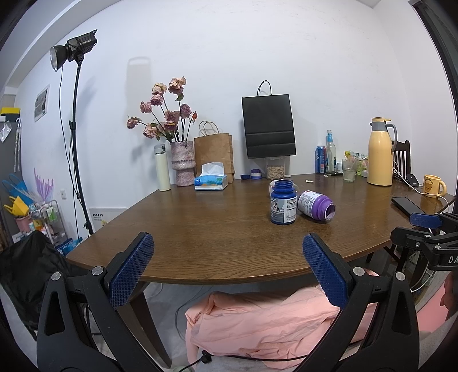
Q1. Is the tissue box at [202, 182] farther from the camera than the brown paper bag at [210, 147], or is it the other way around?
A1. The brown paper bag.

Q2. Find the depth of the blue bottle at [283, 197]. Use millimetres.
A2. 379 mm.

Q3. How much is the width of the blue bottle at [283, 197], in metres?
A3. 0.060 m.

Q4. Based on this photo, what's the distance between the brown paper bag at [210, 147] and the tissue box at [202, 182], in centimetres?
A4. 23.5 cm.

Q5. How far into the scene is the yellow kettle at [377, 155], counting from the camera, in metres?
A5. 0.559 m.

